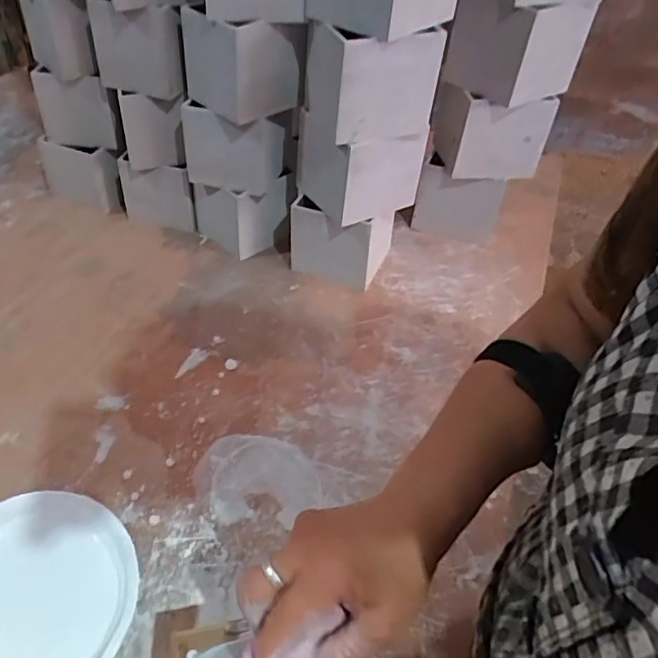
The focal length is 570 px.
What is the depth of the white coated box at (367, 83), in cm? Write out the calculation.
Endpoints: (304, 83), (437, 83)
Real size ≈ 14.4 cm
Apparent size = 437 − 304 = 133 px
Distance from the camera = focal length × real size / apparent size = 570 × 14.4 / 133 = 61.7 cm
